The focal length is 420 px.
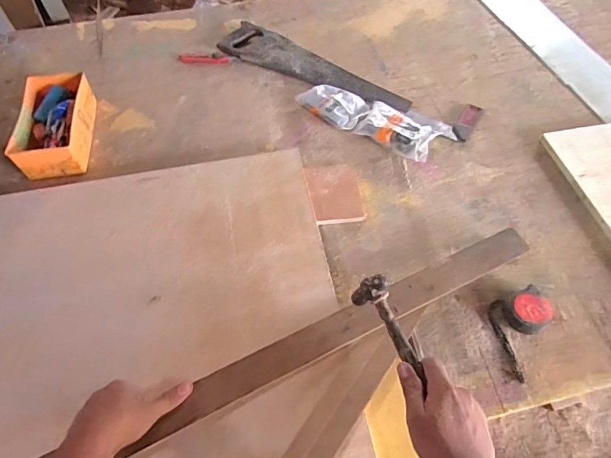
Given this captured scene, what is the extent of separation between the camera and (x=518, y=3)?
4.163 feet

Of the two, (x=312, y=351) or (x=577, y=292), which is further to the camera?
(x=577, y=292)

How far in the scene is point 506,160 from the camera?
2.996 ft

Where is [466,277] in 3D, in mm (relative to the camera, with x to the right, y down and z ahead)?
(271, 82, 716)

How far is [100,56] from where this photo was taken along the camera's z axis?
115.3 centimetres

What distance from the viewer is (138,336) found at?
0.663 m

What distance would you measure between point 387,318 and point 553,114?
0.746 meters

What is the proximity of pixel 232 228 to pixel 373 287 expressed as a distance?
0.321m

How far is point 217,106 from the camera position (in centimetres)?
100.9

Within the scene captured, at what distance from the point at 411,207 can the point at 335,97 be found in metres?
0.328

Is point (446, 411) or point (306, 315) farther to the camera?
point (306, 315)

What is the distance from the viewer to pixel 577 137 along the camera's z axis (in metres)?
0.914

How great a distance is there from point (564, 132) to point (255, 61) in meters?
0.751

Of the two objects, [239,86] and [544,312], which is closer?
[544,312]

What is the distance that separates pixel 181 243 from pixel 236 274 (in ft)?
0.400

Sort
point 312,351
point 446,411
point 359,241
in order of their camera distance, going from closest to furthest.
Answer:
point 446,411, point 312,351, point 359,241

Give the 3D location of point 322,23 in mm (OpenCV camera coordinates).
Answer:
(49, -595, 1230)

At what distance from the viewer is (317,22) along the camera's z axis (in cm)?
123.6

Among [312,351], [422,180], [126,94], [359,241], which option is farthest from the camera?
[126,94]

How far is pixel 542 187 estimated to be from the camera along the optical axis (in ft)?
2.843

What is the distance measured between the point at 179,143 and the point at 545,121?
0.831 metres

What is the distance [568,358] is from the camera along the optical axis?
66.2cm

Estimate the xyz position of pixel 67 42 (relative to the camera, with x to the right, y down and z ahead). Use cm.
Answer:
(-66.0, -51.5, 117.4)
